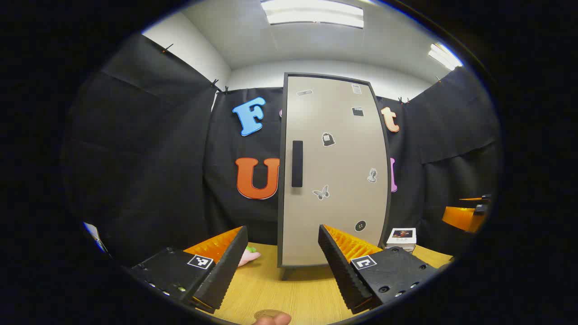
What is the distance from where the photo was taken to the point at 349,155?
17.43 inches

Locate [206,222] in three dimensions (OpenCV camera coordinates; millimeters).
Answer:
(-582, 482, 852)

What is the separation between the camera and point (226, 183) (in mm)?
914

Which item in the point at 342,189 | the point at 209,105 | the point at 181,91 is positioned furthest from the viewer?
the point at 209,105

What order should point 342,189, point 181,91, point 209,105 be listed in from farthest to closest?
point 209,105
point 181,91
point 342,189

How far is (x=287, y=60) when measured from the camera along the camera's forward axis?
1.677 meters

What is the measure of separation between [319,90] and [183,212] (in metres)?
1.062

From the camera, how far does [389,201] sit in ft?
1.348

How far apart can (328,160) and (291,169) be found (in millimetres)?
121

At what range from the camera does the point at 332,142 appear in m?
0.450

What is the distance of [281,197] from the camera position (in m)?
0.420

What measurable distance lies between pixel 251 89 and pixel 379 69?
1.972 m

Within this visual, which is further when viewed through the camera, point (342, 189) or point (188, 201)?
point (188, 201)

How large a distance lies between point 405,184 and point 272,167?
103.3cm

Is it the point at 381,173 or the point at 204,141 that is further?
the point at 204,141

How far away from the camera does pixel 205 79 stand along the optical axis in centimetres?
83.7

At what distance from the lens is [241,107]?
3.449 feet

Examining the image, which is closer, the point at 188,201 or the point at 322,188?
the point at 322,188

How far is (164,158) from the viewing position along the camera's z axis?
62.4cm

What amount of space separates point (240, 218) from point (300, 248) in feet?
1.966

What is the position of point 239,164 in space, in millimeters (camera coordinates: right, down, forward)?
(-322, 2, 937)

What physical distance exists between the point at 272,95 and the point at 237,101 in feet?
1.018

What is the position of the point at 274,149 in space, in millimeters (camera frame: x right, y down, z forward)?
(-80, -107, 949)
